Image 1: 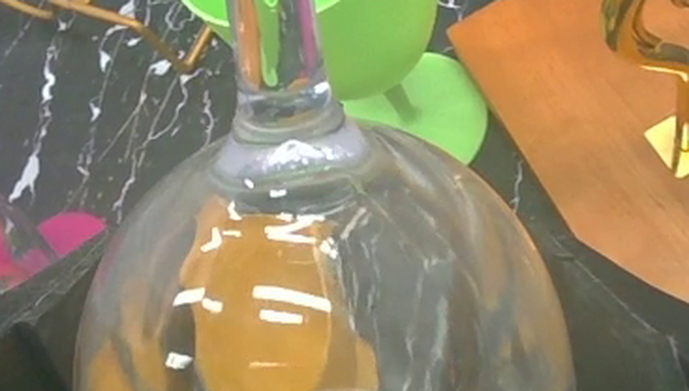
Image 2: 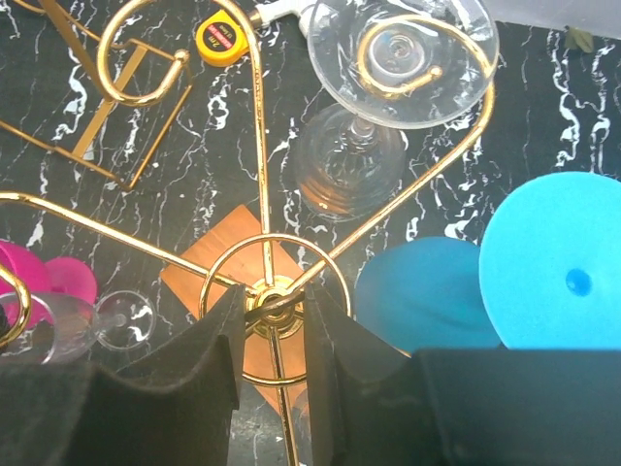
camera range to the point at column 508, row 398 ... 3.3 cm.
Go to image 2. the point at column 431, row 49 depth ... 15.7 cm.
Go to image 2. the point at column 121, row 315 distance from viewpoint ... 44.8 cm.
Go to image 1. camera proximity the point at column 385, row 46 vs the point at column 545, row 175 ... The point at column 385, row 46.
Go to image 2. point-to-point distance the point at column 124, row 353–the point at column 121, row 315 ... 4.2 cm.
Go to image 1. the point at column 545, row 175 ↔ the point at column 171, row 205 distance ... 27.3 cm.
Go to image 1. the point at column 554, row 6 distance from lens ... 37.4 cm.
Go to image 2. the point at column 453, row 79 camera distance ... 15.7 cm.
